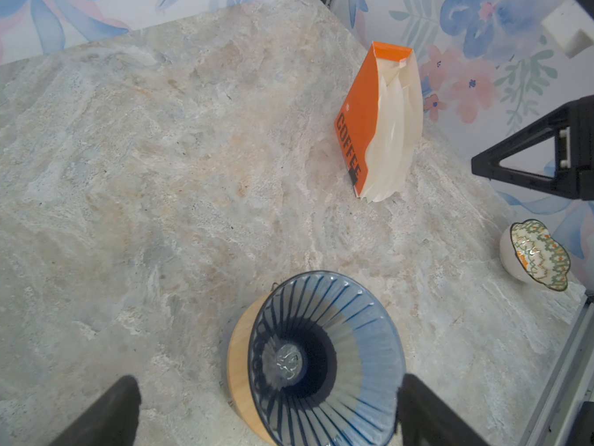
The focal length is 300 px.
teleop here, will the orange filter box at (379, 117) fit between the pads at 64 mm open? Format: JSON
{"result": false}
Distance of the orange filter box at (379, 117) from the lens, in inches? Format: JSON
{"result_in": 13.9}
